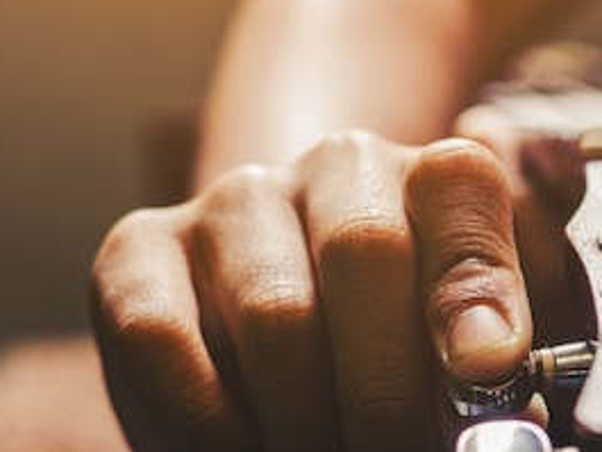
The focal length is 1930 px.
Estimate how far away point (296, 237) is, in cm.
41.3
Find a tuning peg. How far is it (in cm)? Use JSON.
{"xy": [528, 380], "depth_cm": 36.6}
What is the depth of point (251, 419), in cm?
40.2
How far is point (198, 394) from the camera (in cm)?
39.5
